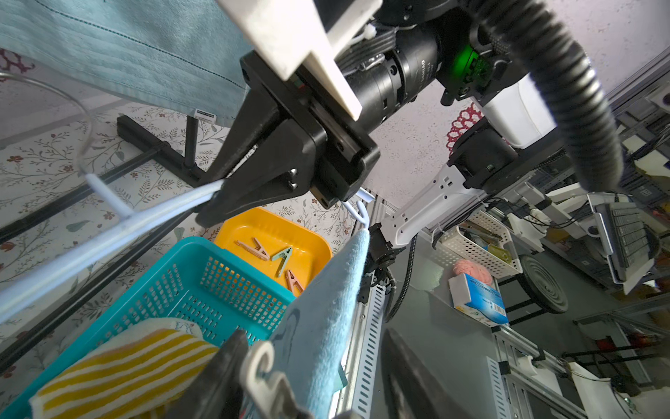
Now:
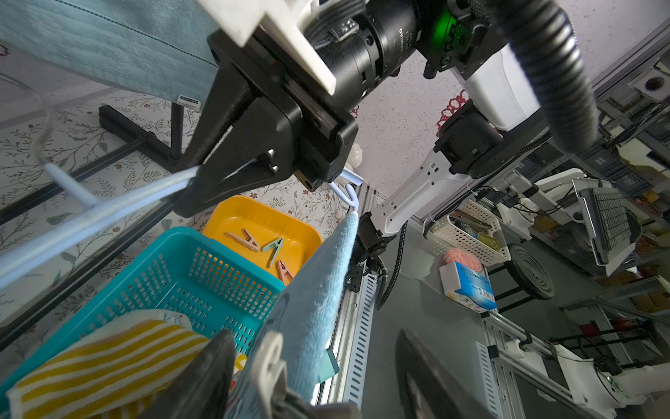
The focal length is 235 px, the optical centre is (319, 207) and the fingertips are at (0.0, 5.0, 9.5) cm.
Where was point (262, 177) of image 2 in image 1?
[280, 191]
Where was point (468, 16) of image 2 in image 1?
[489, 52]
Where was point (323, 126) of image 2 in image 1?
[345, 150]
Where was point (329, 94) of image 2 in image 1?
[354, 120]
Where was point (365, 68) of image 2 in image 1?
[387, 95]
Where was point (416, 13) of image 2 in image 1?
[438, 46]
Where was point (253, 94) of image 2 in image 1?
[282, 115]
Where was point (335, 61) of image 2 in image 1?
[360, 88]
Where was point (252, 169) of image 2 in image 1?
[271, 184]
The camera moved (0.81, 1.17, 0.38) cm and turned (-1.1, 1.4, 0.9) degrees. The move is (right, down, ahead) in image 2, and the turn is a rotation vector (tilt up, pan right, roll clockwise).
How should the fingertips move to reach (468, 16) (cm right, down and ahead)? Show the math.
Match in image 1: (489, 52)
Lens distortion: small, but non-square pixels can throw off triangulation
Estimated depth ≈ 14.7 cm
Right of the camera ≈ 9.5 cm
Down from the camera ≈ -11.2 cm
From the fingertips = (right, down, depth) − fingertips = (9.5, -11.2, 14.7) − (0.0, 5.0, 9.5) = (9.5, -16.2, 5.2) cm
If I closed now, would that point be between the fingertips? no
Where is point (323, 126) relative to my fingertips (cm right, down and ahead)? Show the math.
Match in image 1: (345, 150)
Lens distortion: small, but non-square pixels can throw off triangulation
Estimated depth ≈ 12.0 cm
Right of the camera ≈ 0.2 cm
Down from the camera ≈ -3.9 cm
From the fingertips = (right, down, depth) − fingertips = (0.2, -3.9, 12.0) − (0.0, 5.0, 9.5) = (0.2, -8.9, 2.5) cm
If I closed now, would that point be between the fingertips? no
